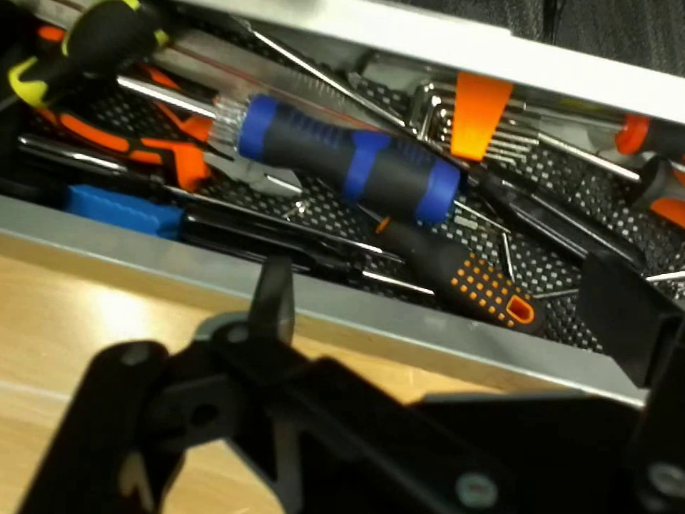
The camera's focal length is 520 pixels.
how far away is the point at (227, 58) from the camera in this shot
The depth of the point at (227, 58) is 33.1 centimeters.

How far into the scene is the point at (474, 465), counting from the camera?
From where the picture was taken, the point at (474, 465) is about 7.2 centimeters away.

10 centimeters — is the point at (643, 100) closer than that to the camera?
no

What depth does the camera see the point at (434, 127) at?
The camera sees the point at (434, 127) at a depth of 32.5 centimeters.

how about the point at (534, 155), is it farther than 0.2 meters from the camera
yes

